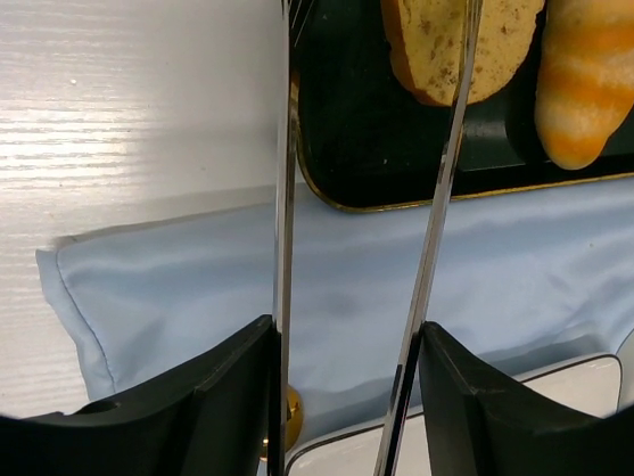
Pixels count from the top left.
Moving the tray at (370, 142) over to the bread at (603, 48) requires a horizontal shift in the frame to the right.
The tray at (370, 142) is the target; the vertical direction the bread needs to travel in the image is down.
